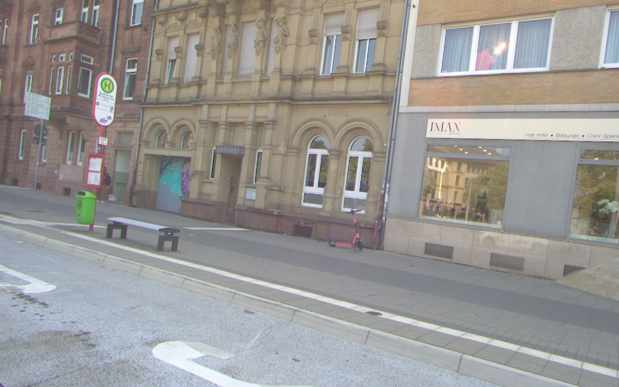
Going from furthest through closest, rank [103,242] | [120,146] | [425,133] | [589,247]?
[120,146] > [425,133] > [589,247] > [103,242]

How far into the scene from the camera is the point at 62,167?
26070mm

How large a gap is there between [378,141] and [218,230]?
6.22 metres

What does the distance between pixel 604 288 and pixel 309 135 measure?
34.9 ft

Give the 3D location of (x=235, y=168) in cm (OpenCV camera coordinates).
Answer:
(-305, -101, 1895)

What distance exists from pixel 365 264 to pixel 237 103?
10010 millimetres

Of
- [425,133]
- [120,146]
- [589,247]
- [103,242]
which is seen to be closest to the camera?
[103,242]

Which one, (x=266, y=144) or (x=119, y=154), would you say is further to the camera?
(x=119, y=154)

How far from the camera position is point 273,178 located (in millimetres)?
16709

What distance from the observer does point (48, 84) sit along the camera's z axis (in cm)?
2543

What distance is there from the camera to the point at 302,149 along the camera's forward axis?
16545 millimetres

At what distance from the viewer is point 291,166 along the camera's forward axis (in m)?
16.5

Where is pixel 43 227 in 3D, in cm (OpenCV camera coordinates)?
(-594, 75, 1051)

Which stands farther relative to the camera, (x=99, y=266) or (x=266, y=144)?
(x=266, y=144)

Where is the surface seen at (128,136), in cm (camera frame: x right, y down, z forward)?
(-909, -273, 2341)

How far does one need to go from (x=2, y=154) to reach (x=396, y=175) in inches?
1106

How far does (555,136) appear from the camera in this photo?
1123cm

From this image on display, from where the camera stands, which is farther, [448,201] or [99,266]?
[448,201]

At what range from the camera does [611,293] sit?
9.00 m

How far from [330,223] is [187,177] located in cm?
906

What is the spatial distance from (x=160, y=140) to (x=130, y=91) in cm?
489

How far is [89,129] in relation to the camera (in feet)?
80.5

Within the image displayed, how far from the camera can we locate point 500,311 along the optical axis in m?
6.69
